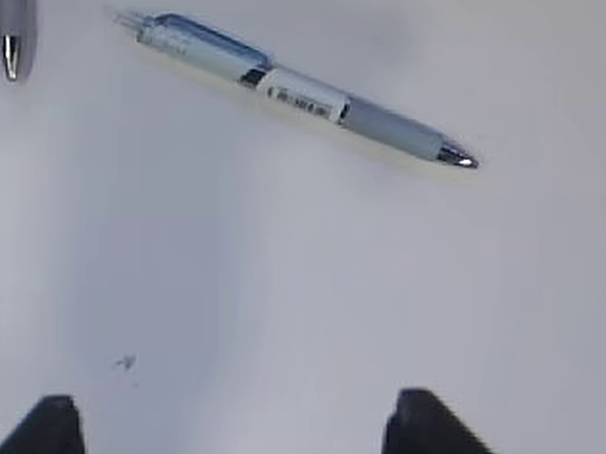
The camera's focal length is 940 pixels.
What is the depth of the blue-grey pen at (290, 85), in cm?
36.0
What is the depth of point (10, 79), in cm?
36.4
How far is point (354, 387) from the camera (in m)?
0.361
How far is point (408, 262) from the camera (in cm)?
36.3
